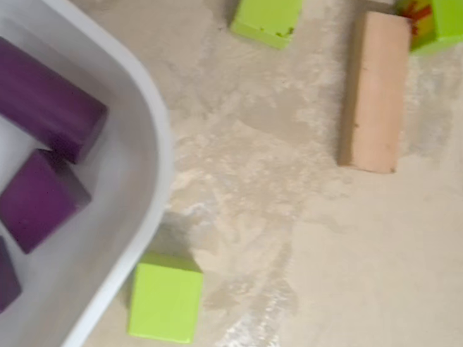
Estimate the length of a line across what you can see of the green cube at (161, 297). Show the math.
True span ~ 3.0 cm
Opposite edges: (131, 293), (200, 302)
Apparent span = sqrt((200 - 131)**2 + (302 - 293)**2) = 70 px
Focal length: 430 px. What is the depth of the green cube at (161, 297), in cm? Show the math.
Depth = focal length * true span / apparent span = 430 * 3.0 / 70 = 18.4 cm
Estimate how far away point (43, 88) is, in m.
0.18
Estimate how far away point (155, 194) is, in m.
0.15
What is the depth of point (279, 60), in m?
0.22
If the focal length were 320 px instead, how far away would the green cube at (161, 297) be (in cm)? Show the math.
Depth = focal length * true span / apparent span = 320 * 3.0 / 70 = 13.7 cm
